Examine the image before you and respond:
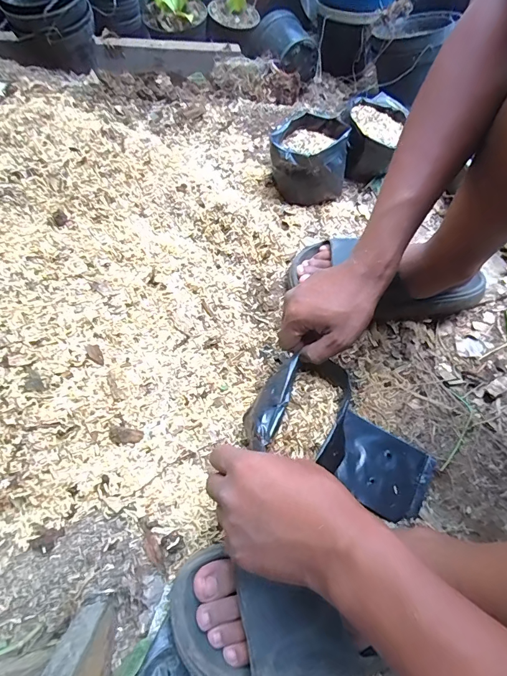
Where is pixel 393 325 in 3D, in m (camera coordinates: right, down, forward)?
(0.198, -0.018, 0.537)

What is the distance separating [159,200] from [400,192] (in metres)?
0.334

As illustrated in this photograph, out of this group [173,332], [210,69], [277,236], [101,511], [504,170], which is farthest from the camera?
[210,69]

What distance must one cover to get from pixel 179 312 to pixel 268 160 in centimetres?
34.7

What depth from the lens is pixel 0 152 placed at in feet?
1.434

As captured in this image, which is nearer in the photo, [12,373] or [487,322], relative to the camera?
[12,373]

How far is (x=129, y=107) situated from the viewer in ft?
2.447

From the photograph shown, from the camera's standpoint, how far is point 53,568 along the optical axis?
0.327 metres

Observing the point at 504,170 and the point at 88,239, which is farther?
the point at 88,239

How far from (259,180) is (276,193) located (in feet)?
0.134

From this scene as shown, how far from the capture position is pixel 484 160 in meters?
0.342

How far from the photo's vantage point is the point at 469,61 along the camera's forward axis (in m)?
0.310

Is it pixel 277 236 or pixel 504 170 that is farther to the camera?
pixel 277 236

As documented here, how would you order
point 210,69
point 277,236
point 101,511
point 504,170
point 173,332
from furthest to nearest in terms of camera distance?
point 210,69, point 277,236, point 173,332, point 101,511, point 504,170

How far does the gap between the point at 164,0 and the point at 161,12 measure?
2.7cm

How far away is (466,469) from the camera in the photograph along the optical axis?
18.47 inches

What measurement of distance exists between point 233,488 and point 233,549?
4.0 cm

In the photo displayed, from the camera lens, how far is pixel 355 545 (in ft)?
0.723

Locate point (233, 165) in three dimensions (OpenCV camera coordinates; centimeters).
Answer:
(-3.4, -28.7, 63.5)

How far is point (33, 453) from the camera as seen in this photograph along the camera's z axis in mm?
351

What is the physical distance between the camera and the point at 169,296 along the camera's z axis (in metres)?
0.470

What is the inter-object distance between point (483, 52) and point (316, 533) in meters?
0.381

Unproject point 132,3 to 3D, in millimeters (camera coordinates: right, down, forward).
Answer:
(-260, -719, 819)
